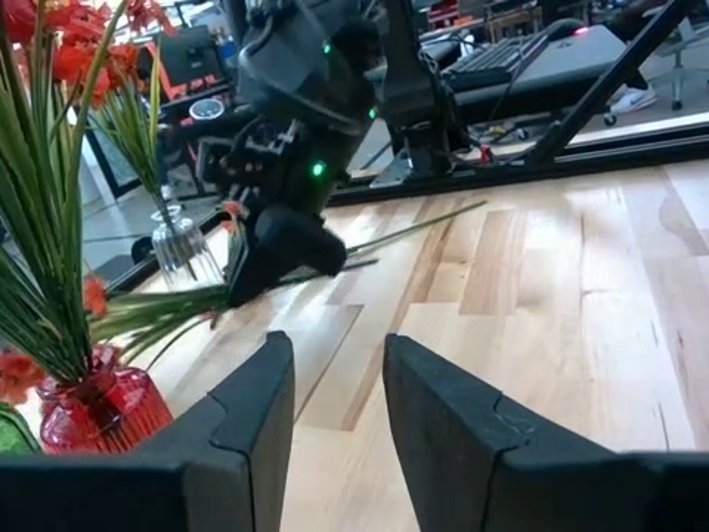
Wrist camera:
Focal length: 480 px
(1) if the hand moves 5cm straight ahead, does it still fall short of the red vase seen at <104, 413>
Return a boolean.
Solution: True
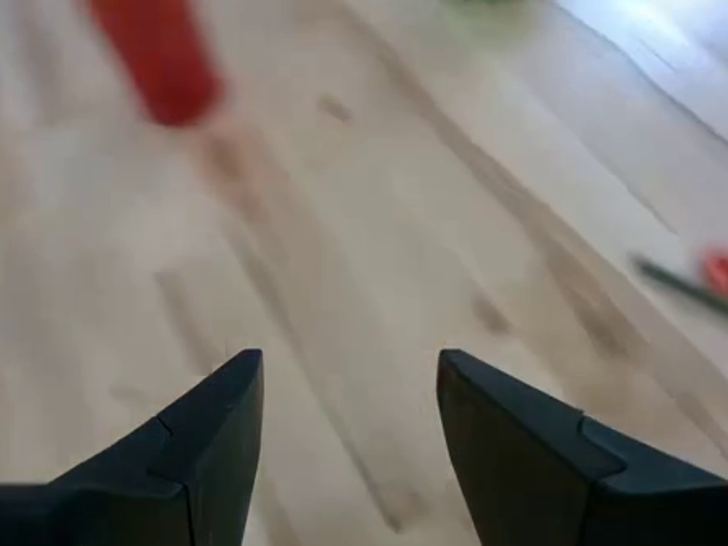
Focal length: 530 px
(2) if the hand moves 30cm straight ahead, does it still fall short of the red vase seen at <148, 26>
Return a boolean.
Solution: False
